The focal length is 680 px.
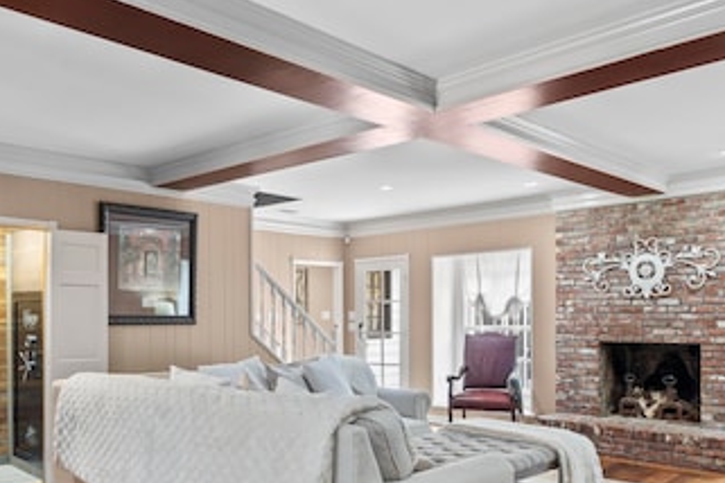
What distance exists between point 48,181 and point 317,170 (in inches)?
86.3

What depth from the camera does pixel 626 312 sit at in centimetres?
667

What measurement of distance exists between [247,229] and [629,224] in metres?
3.64

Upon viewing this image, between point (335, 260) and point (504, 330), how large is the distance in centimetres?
263

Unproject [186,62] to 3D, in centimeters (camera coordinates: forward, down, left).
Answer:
(305, -77, 78)

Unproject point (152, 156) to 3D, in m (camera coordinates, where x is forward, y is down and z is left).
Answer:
(5.44, -0.65, 1.68)

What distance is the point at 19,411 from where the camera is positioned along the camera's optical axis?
576 cm

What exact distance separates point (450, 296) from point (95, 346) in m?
4.64

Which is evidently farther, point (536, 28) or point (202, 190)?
point (202, 190)

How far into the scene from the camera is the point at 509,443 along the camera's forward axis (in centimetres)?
422

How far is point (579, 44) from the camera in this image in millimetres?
3256

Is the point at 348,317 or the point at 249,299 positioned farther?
the point at 348,317

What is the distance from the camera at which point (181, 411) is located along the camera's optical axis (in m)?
2.95

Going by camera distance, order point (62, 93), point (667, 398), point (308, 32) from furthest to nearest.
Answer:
point (667, 398), point (62, 93), point (308, 32)

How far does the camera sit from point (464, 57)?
11.5 ft

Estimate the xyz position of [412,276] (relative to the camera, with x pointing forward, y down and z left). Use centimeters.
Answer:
(883, 48, -61)

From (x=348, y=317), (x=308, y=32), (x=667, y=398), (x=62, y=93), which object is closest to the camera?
(x=308, y=32)

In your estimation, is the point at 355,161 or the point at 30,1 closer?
the point at 30,1

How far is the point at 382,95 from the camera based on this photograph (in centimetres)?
353

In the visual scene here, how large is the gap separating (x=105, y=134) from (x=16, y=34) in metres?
1.67

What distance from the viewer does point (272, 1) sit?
113 inches

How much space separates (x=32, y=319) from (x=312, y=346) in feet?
10.7

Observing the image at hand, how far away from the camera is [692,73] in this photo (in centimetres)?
382
